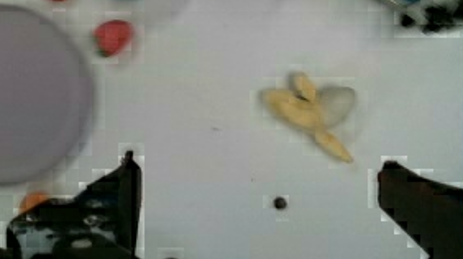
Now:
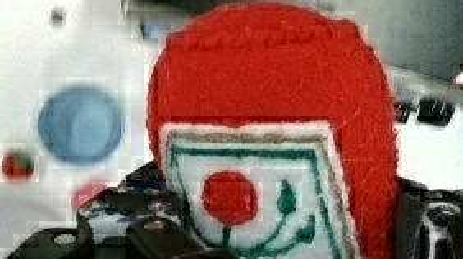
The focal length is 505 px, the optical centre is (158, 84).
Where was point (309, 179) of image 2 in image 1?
out of view
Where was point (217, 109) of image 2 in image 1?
out of view
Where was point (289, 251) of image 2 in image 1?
out of view
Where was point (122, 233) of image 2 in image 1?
on the gripper
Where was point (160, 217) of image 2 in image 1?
on the gripper
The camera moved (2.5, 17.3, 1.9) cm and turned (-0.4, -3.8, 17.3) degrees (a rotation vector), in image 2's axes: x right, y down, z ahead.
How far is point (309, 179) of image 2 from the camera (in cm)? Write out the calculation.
Same point in image 1: out of view, so can't triangulate
Depth by eye ≈ 13.5 cm
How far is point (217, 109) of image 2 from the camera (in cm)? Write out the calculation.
Same point in image 1: out of view, so can't triangulate
Depth by eye ≈ 14.1 cm
